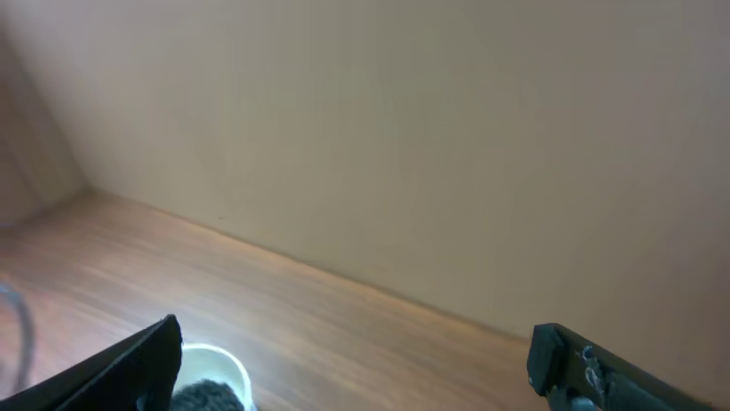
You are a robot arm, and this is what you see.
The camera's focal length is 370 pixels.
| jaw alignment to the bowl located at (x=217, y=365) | left: 0.181 m / down: 0.301 m |
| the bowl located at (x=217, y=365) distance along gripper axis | 0.260 m |
